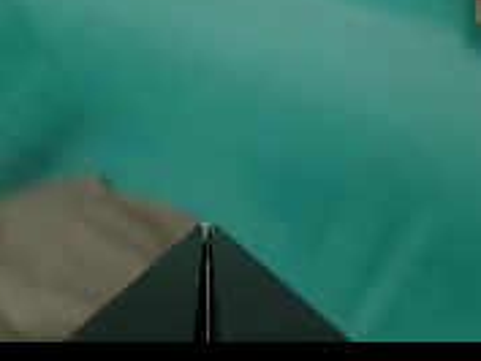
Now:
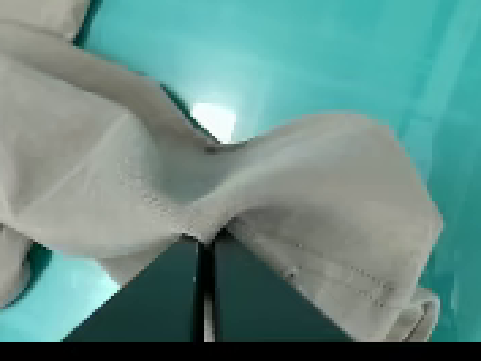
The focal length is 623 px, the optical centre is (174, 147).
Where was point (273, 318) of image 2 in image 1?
on the gripper
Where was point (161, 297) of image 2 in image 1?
on the gripper
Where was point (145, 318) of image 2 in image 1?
on the gripper
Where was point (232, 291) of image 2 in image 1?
on the gripper
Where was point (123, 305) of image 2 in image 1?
on the gripper
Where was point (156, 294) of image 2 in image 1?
on the gripper
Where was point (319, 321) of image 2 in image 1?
on the gripper
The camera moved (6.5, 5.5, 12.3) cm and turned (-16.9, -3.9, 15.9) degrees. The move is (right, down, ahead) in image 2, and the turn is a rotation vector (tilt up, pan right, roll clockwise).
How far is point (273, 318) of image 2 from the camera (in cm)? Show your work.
Same point in image 1: it moves with the camera, so can't triangulate
Estimated depth ≈ 11.1 cm
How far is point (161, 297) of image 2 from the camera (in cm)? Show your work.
Same point in image 1: it moves with the camera, so can't triangulate
Estimated depth ≈ 12.2 cm
